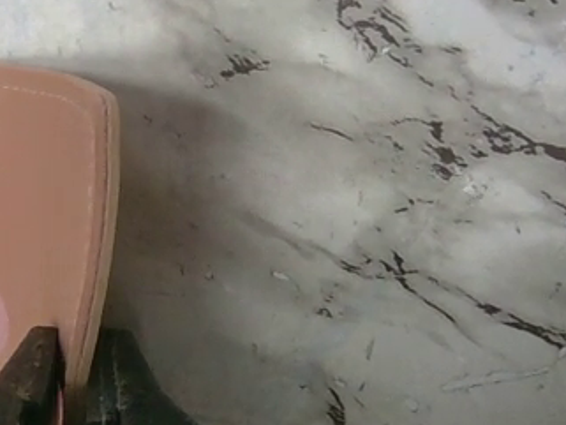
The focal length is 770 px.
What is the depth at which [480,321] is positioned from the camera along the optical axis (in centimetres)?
13.0

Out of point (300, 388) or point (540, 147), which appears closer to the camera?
point (540, 147)

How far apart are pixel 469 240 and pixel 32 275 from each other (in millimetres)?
78

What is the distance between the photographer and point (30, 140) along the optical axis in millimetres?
134

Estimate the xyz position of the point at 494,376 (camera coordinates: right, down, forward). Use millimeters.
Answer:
(33, 27, 132)

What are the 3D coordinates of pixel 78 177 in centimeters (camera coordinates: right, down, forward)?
(-3.6, -0.6, 13.2)

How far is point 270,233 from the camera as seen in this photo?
0.134 metres

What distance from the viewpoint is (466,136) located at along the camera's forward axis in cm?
12.3

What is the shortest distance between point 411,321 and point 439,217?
0.060 feet

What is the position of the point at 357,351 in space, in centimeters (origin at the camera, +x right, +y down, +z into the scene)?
(1.2, 2.4, 13.6)

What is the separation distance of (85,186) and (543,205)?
0.237 ft

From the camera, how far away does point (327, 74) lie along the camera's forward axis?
0.408 ft

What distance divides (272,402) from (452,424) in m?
0.031

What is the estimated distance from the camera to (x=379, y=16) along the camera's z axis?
0.395ft

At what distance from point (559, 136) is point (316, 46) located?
3.7 centimetres

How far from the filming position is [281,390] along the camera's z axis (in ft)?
0.467

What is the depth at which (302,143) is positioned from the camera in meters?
0.128

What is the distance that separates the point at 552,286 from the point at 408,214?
0.024 m

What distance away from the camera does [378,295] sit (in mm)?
133
